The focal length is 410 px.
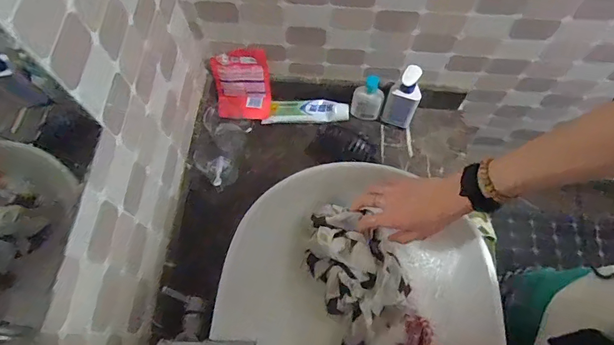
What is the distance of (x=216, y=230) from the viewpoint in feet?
2.515

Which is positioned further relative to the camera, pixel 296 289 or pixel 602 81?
pixel 602 81

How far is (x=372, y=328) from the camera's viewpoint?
673mm

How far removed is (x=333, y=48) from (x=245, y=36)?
162mm

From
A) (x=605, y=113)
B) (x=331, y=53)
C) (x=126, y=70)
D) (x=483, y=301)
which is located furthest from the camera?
(x=331, y=53)

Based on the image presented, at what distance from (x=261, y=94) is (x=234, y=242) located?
339 millimetres

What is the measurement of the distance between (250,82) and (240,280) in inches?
15.80

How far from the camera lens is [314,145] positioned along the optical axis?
838 mm

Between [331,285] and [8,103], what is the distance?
2.559 ft

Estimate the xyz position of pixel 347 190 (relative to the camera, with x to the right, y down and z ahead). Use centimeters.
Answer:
(6.7, 3.0, 67.8)

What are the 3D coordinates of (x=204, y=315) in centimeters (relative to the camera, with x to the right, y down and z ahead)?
(-16.5, 23.0, 65.7)

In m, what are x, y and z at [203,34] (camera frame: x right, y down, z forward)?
(-0.189, -0.251, 0.738)

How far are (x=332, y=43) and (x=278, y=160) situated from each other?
0.253 m

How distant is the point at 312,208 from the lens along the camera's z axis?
26.96 inches

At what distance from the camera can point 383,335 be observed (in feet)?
2.203

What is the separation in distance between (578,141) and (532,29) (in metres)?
0.340

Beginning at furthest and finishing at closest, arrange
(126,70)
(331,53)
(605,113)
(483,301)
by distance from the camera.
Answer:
(331,53) > (483,301) > (126,70) > (605,113)

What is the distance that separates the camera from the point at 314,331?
2.214 feet

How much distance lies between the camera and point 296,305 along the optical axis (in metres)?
0.679

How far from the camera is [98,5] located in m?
0.457

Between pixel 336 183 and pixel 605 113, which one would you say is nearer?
pixel 605 113

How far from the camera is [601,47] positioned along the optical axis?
68.3cm

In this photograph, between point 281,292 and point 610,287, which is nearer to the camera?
point 610,287
